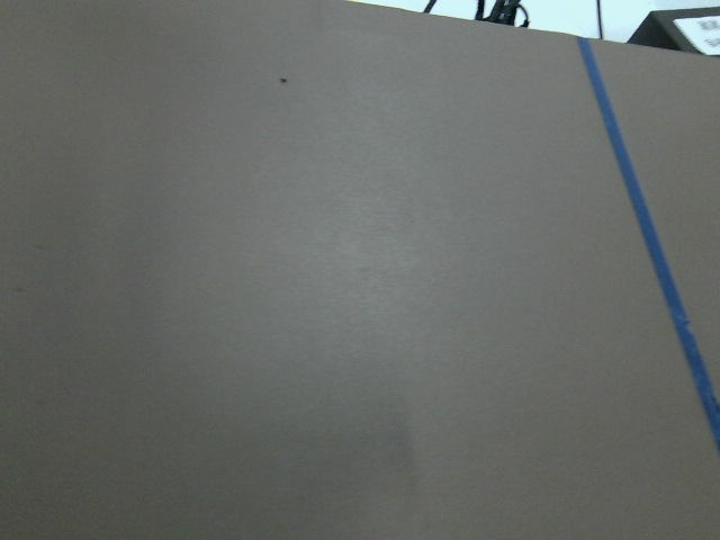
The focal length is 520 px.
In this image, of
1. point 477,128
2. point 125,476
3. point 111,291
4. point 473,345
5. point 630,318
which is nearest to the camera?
point 125,476

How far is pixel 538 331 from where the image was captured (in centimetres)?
26.5

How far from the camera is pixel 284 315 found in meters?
0.240

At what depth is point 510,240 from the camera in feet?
0.943

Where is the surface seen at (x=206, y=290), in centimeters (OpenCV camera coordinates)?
(-7.1, 1.0, 23.7)

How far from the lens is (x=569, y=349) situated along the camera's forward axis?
26.4cm

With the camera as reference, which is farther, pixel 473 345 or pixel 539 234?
pixel 539 234

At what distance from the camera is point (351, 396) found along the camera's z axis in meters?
0.229

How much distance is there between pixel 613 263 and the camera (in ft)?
0.968

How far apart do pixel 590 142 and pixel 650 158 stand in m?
0.044

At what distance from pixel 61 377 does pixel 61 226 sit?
7.1 cm

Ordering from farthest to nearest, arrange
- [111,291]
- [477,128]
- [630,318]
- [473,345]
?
[477,128]
[630,318]
[473,345]
[111,291]

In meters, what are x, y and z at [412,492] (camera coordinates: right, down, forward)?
(0.021, 0.093, 0.216)

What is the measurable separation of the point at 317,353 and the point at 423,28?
242mm

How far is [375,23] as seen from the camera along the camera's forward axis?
0.345 metres

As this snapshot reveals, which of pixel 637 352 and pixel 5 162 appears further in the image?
pixel 637 352

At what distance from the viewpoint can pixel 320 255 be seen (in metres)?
0.258

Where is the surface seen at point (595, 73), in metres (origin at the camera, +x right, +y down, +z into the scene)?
(0.167, -0.139, 0.370)

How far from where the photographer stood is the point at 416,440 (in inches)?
8.92

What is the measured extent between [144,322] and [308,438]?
3.41 inches

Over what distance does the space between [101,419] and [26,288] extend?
0.067m

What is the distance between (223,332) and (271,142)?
11.1cm

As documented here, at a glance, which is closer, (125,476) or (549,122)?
(125,476)
